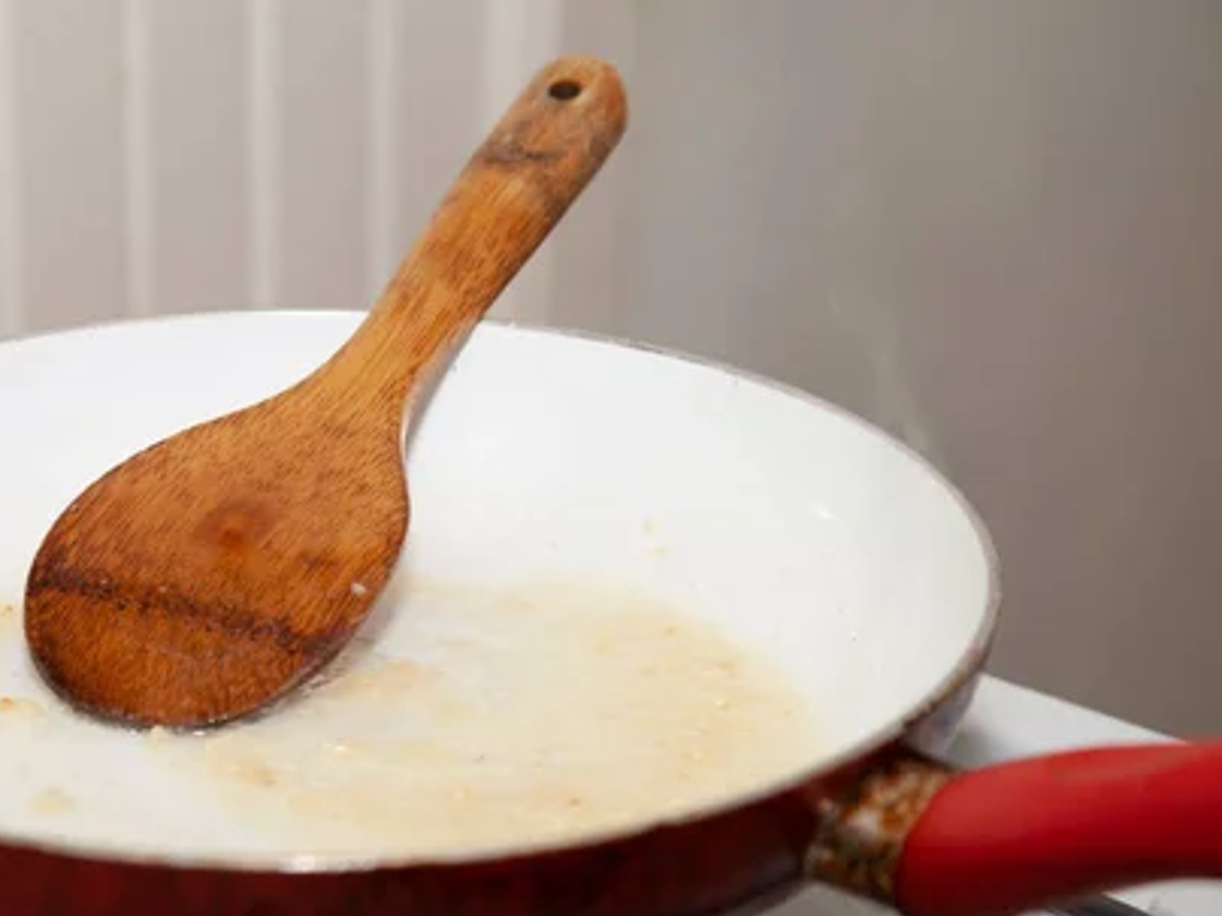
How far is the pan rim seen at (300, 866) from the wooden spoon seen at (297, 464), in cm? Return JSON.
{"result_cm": 22}
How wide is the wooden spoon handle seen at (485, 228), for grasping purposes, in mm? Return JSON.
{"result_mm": 24}
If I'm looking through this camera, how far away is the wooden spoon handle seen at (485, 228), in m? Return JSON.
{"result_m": 0.79}
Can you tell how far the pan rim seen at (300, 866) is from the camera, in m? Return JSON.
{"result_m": 0.56}
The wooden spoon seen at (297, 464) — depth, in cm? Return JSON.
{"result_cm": 76}
